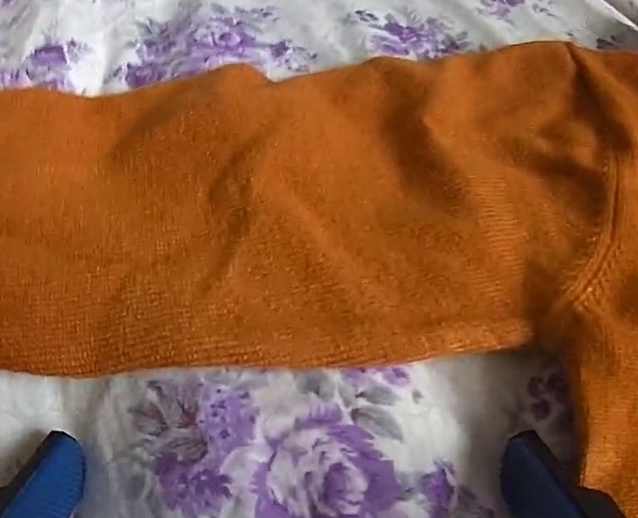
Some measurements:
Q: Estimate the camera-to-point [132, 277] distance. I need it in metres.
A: 0.110m
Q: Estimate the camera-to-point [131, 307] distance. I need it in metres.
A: 0.106m
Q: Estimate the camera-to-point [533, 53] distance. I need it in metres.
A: 0.181m
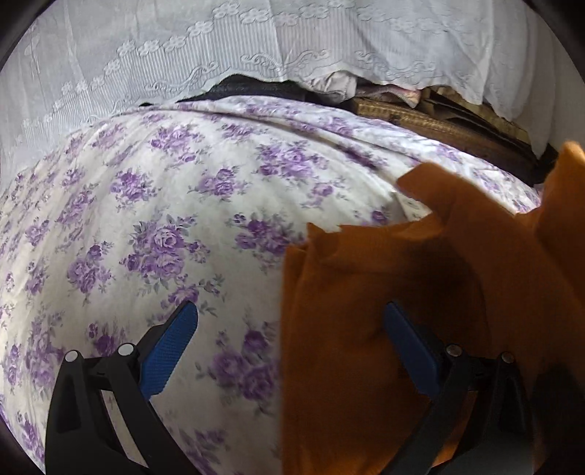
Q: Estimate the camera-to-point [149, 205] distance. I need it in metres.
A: 0.184m
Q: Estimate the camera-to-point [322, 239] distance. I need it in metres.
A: 0.155m
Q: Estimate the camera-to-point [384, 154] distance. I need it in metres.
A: 0.230m
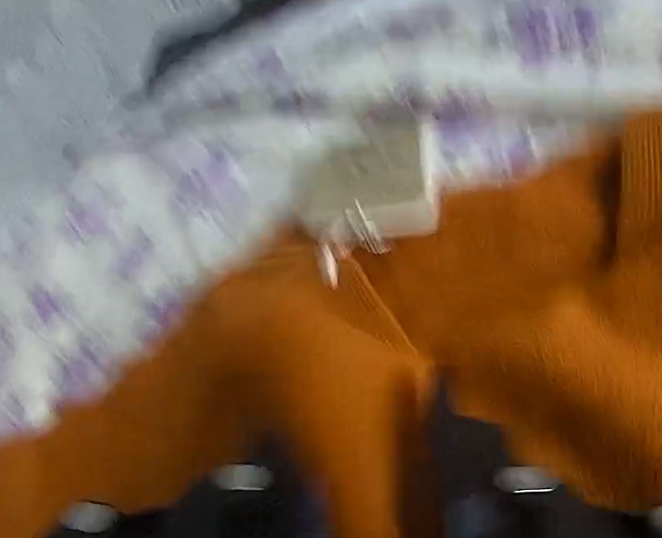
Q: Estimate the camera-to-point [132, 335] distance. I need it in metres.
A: 0.284m
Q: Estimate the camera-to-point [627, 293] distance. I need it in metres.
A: 0.112m
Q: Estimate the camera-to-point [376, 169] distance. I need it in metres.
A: 0.201m
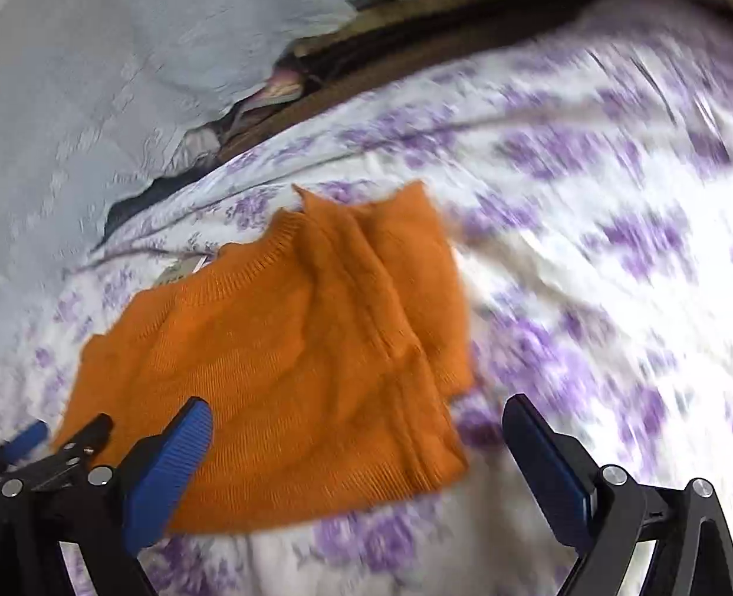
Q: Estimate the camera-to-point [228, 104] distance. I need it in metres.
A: 0.471m
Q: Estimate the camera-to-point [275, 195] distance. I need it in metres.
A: 0.279m
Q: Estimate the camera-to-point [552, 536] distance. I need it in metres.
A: 0.078m
